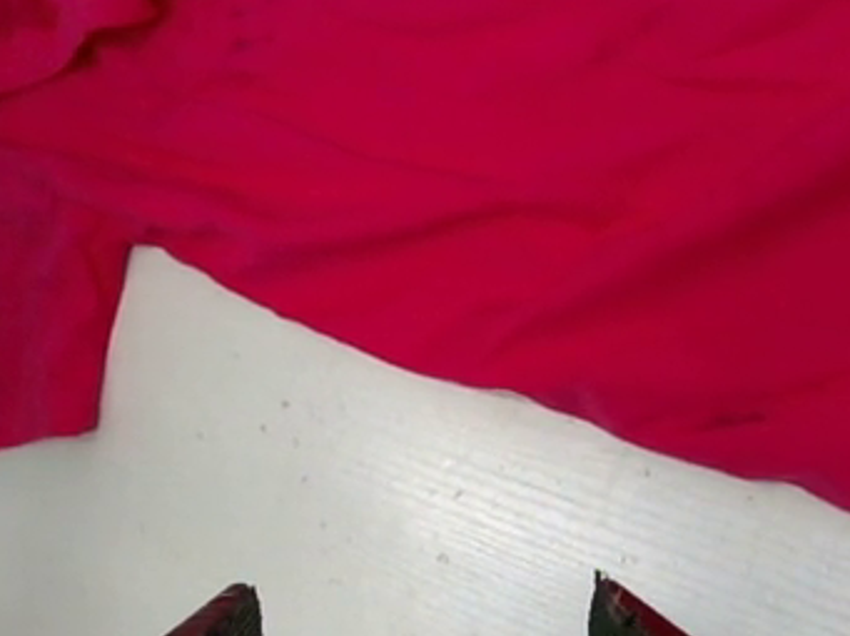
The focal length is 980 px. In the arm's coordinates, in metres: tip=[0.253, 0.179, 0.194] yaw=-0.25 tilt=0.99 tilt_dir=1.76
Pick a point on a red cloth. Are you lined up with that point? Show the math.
Red cloth: at (783, 160)
Where the gripper would land, going straight down: (754, 510)
Offset right in the image ≈ 0.012 m
Offset up in the image ≈ 0.102 m
Image right, in the arm's axes = (cos(yaw), sin(yaw)) = (cos(-0.25), sin(-0.25)) = (0.969, -0.247)
Image up, in the arm's axes = (-sin(yaw), cos(yaw)) = (0.247, 0.969)
Move = offset right × image right + offset up × image up = 0.012 × (0.969, -0.247) + 0.102 × (0.247, 0.969) = (0.037, 0.096) m
New position = tip + move = (0.253, 0.179) + (0.037, 0.096) = (0.290, 0.275) m
Length of the move = √(0.037² + 0.096²) = 0.103 m
Lined up (within 0.02 m)? 0.103 ≥ 0.02, so no
